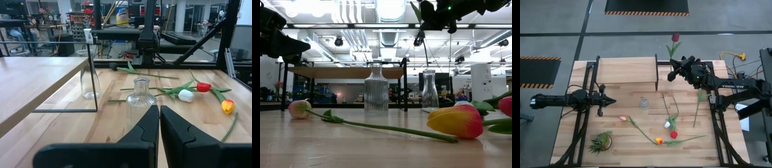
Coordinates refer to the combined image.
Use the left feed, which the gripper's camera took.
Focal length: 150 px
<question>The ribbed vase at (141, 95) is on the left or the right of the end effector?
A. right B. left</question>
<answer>B. left</answer>
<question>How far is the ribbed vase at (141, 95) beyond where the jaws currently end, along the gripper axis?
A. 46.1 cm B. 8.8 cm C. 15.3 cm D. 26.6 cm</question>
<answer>C. 15.3 cm</answer>
